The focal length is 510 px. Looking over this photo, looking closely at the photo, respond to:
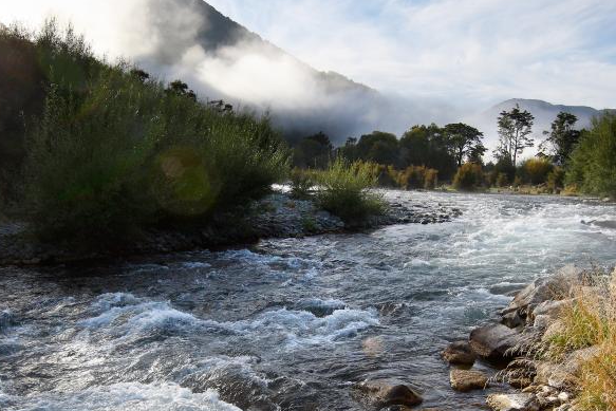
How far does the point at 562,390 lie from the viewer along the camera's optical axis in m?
5.48

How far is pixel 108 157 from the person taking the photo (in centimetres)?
1451

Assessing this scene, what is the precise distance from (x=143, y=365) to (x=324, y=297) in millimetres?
4746

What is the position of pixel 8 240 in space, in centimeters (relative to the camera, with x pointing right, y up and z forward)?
(-847, -99, 1445)

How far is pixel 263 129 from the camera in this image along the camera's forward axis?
31.6m

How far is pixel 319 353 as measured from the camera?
7514 mm

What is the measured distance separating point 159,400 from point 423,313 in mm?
5429

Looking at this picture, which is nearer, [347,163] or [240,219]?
[240,219]

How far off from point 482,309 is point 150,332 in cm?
610

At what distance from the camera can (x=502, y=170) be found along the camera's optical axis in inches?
2322

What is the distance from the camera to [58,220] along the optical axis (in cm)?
1415

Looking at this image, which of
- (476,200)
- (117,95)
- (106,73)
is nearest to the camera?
(117,95)

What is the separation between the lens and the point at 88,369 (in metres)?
6.82

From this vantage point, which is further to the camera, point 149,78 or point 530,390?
point 149,78

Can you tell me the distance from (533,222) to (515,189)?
3067 cm

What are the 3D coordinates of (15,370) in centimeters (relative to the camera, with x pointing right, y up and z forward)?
(-393, -221, 679)

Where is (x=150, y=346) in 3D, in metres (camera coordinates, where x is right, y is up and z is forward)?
(-2.42, -2.16, 7.78)

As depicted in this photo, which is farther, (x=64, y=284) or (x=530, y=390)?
(x=64, y=284)

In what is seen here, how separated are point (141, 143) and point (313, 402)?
1191 centimetres

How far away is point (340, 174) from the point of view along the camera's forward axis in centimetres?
2458

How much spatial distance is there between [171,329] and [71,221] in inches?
283

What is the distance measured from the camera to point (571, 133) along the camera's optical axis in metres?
66.5

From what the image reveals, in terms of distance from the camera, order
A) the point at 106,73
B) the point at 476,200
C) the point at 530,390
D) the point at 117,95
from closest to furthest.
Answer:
the point at 530,390, the point at 117,95, the point at 106,73, the point at 476,200
